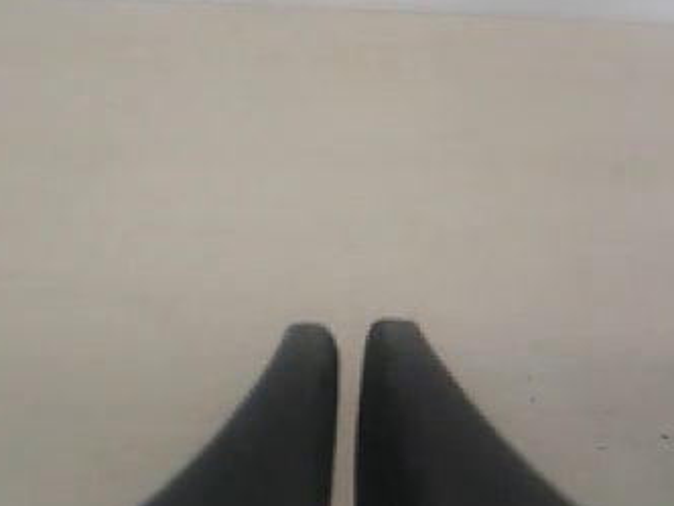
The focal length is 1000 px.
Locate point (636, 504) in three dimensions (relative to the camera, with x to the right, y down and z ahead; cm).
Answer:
(10.4, 8.6, 35.4)

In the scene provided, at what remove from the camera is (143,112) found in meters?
0.549

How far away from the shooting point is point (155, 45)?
2.021ft

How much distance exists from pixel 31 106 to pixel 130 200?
0.360 feet

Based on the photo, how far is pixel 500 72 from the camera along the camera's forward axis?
62.0 centimetres

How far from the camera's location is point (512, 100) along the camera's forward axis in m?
0.592

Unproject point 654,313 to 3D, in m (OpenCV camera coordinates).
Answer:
(0.139, 0.026, 0.438)

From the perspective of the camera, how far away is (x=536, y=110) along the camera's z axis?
0.582 meters

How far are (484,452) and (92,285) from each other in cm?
35.7

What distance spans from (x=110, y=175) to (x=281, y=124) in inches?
3.98

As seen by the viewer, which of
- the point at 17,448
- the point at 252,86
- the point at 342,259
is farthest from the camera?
the point at 252,86

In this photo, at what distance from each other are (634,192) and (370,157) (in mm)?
139

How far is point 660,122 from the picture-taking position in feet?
1.905

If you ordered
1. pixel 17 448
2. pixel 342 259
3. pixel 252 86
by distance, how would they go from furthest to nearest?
pixel 252 86
pixel 342 259
pixel 17 448

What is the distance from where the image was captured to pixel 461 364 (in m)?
0.405

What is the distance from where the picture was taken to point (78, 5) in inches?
25.89

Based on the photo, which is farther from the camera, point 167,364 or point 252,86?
point 252,86

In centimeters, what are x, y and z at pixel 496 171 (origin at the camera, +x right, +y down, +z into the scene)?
(8.5, -4.3, 52.5)

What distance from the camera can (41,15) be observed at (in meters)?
0.640

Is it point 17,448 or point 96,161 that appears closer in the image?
point 17,448

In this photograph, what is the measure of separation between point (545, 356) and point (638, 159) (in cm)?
18.1

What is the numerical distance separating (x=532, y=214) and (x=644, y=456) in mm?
154
